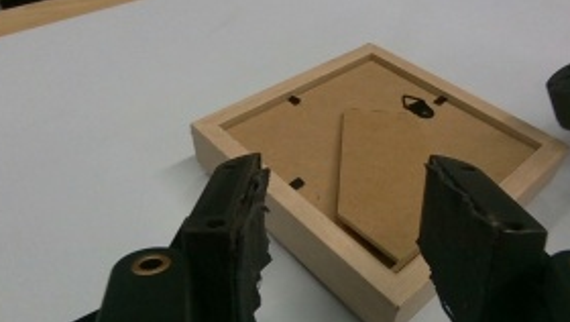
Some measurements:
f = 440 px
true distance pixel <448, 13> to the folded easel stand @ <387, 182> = 24.3 cm.
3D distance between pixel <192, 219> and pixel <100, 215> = 14.3 cm.
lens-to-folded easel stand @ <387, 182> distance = 17.4 cm.
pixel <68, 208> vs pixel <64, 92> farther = Pixel <64, 92>.
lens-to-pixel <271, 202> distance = 17.5 cm.
